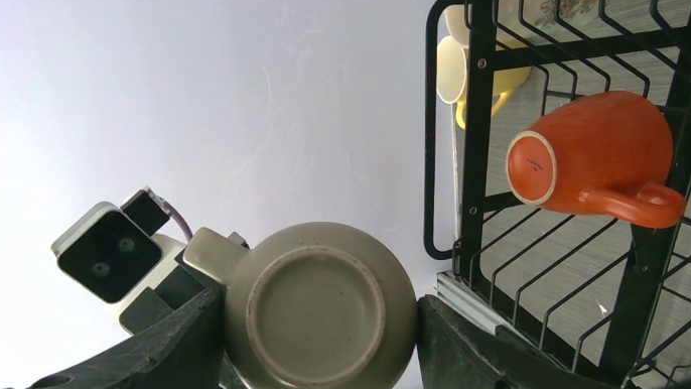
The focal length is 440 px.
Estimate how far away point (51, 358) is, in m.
0.76
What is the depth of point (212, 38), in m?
0.68
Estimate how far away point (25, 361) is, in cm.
75.4
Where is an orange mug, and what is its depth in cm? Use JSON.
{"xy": [590, 155], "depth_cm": 20.1}
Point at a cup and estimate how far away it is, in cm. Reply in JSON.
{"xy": [451, 75], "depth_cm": 54.5}
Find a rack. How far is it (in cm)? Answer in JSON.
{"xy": [677, 326], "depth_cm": 40.6}
